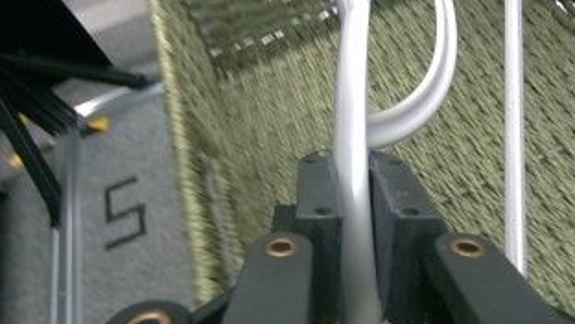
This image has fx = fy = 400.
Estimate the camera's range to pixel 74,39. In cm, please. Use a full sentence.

Pixel 74,39 is at a depth of 117.1cm.

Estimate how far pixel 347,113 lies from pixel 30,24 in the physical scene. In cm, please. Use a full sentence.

From pixel 30,24 to pixel 347,113 it is 125.4cm.

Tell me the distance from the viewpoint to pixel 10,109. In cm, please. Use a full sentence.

The depth of pixel 10,109 is 113.4cm.

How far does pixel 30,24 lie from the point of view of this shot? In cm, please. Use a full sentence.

Looking through the camera, pixel 30,24 is about 109.5cm away.

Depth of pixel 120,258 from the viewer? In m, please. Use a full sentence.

Relative to the camera, pixel 120,258 sits at a depth of 1.033m.

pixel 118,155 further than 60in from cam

no

